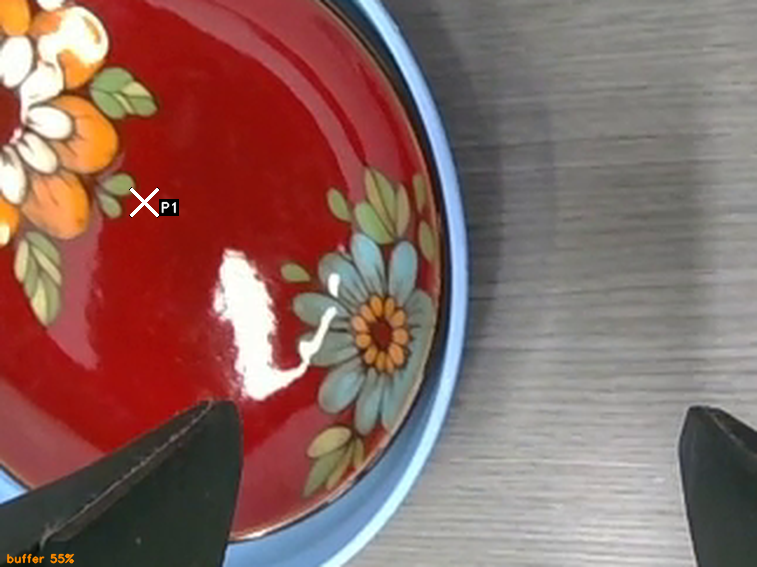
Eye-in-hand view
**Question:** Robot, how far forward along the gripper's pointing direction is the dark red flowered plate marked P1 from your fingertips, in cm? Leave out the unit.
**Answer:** 9.0

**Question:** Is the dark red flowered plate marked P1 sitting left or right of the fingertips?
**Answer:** left

